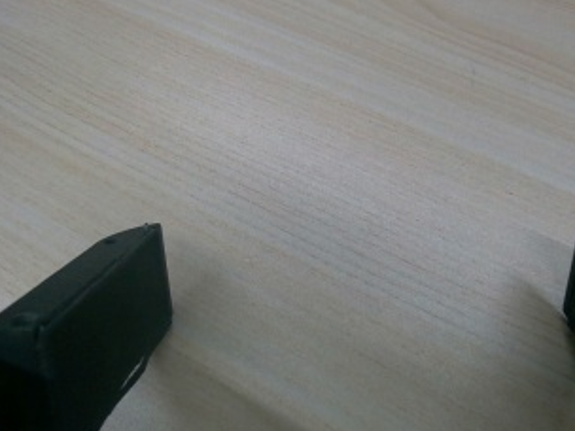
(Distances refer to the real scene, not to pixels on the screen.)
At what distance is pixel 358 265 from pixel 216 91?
71 millimetres

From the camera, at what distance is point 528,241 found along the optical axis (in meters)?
0.101

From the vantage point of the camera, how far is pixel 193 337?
0.097 metres

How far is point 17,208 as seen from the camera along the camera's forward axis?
4.57 inches

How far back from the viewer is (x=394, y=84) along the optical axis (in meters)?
0.127

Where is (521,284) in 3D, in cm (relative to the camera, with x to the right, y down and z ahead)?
(5.8, 1.7, 9.6)

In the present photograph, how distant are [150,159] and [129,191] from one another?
1.1cm

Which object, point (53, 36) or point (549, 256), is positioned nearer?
point (549, 256)

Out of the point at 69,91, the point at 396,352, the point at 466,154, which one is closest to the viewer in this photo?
the point at 396,352

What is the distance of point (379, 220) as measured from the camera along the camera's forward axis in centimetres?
10.6

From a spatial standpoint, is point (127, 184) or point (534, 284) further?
point (127, 184)

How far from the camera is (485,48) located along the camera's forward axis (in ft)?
0.433

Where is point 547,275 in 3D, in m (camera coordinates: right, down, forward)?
(0.065, 0.015, 0.096)

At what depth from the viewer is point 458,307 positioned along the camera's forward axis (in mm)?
95

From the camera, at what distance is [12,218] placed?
11.5cm

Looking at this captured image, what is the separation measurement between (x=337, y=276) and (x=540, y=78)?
0.095 metres

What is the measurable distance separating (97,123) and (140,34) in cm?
3.9

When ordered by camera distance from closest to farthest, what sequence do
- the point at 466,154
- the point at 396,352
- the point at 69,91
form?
the point at 396,352, the point at 466,154, the point at 69,91

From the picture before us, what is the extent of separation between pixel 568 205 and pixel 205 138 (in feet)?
0.339

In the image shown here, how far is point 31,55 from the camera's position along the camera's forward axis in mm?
143

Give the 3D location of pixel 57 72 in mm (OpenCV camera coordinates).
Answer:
(-73, -46, 139)

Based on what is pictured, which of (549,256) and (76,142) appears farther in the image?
(76,142)
